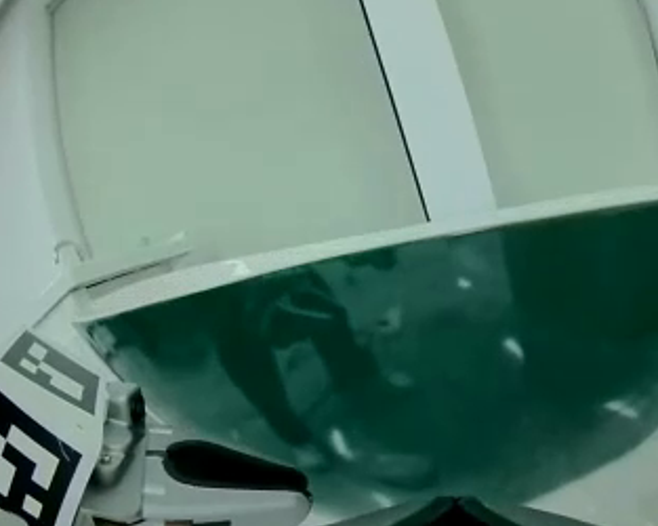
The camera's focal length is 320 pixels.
Pick the farther one: pixel (276,346) or pixel (213,520).
(a) pixel (213,520) (b) pixel (276,346)
b
Which sits in front relative to the camera, pixel (455,352) or pixel (394,184)?
(a) pixel (455,352) (b) pixel (394,184)
a
Is distance camera to pixel (593,274) smaller than 100 mm?
(a) No (b) Yes
a
distance from camera to pixel (354,371)?
(a) 621 mm (b) 340 mm
b
Distance of pixel (501,268) from the lens?
(a) 105 mm (b) 62 mm (c) 177 mm (d) 299 mm
d
How far apart are pixel (593,274) and pixel (455,352) in real space, point to point?
(a) 194 mm (b) 378 mm (c) 100 mm
a
